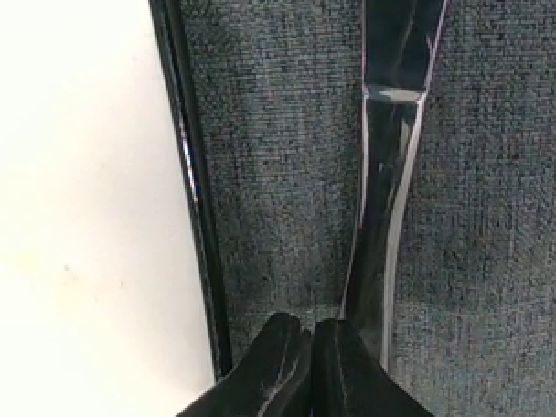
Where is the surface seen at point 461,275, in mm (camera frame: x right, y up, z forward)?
(39, -14, 149)

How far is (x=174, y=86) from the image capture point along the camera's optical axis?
114mm

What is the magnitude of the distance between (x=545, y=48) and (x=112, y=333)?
0.316 ft

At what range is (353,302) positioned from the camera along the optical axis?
151mm

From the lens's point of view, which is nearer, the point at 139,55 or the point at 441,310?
the point at 139,55

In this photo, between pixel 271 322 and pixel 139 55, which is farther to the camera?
pixel 271 322

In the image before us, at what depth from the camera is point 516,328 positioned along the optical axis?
15.6 centimetres

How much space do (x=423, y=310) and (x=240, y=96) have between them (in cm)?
6.2

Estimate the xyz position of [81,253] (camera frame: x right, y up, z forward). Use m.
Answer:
(-0.036, -0.008, 0.135)

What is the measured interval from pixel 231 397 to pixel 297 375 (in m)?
0.014

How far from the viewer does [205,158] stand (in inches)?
5.31

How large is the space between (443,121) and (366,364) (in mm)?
48

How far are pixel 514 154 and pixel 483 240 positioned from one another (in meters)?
0.020

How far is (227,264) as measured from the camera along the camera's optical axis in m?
0.151

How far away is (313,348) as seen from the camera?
0.127 m

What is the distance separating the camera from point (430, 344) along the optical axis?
160mm

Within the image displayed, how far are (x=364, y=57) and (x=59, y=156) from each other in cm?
5.5

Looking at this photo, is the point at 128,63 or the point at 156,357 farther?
the point at 156,357

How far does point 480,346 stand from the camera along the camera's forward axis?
6.28 inches

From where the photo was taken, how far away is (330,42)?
125 mm

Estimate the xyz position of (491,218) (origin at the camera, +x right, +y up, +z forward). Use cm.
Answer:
(4.3, -0.2, 14.1)
